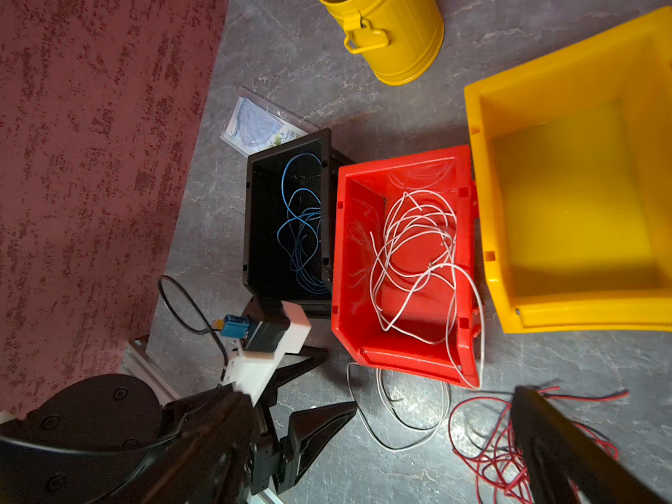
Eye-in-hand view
the black bin @ (269, 279) lateral offset from jaws (cm; positive means right) ... -13.1
lateral correction for the yellow bin @ (611, 240) ... right
up/down move to align with the red bin @ (373, 184) (tool frame) (cm; positive means down) ... -1.4
the red bin @ (373, 184) sideways distance from gripper (cm; use signs: + is right) ... -0.7
the yellow bin @ (611, 240) depth estimate (cm) ... 22.6
the red bin @ (373, 184) offset from the gripper tips along pointing direction (cm) ... 21.5
